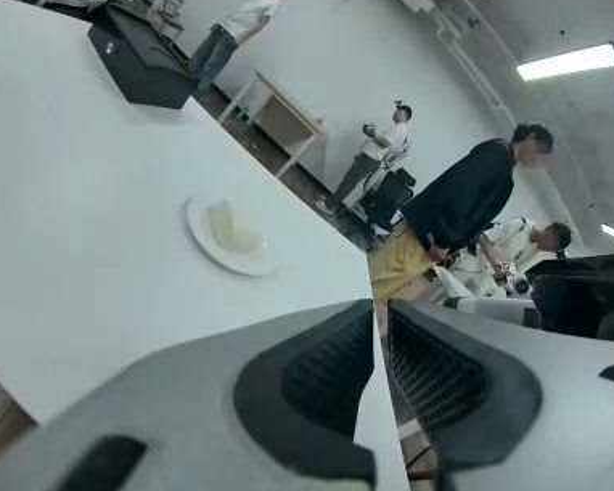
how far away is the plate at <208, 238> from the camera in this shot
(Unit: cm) Looks like 30.9 centimeters.
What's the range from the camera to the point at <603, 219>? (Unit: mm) Maybe 2546 millimeters.
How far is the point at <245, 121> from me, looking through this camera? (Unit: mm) I'd estimate 3153 millimeters.
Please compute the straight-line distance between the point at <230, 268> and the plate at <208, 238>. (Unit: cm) I get 4.7 centimeters.
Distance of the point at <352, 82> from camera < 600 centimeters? yes
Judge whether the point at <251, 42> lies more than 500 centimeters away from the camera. no
